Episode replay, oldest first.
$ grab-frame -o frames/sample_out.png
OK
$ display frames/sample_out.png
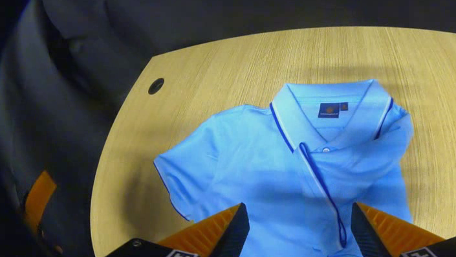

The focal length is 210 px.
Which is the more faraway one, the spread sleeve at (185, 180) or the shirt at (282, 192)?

The spread sleeve.

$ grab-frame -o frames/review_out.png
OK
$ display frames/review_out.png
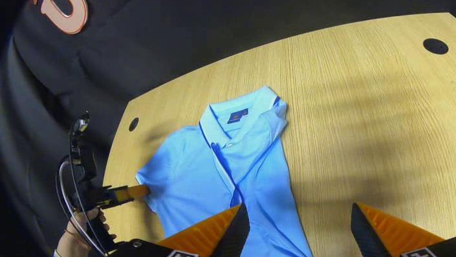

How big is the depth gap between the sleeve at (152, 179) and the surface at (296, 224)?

0.223m.

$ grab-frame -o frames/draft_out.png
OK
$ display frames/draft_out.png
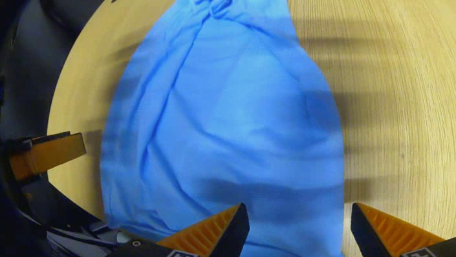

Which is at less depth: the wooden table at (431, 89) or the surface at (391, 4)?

The wooden table at (431, 89).

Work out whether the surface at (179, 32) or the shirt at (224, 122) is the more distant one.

The surface at (179, 32).

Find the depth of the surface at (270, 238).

0.160m.

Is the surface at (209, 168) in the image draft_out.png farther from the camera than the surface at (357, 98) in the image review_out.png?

No.

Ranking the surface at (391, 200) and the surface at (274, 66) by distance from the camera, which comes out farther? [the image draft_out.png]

The surface at (274, 66).

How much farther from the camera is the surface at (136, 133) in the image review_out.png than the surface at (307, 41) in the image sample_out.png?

0.275m.

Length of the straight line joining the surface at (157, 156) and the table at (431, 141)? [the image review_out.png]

0.534m.

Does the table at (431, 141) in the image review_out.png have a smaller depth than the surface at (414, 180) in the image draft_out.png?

No.

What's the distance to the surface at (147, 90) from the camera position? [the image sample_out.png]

0.545m.

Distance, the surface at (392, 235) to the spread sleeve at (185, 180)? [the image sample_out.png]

0.293m.

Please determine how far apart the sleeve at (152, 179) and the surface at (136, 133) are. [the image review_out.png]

0.245m.

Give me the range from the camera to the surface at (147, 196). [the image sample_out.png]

0.354m.

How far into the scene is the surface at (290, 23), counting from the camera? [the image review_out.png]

0.417m.

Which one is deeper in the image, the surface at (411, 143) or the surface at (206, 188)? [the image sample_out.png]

The surface at (206, 188).

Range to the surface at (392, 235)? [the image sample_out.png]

0.071m.

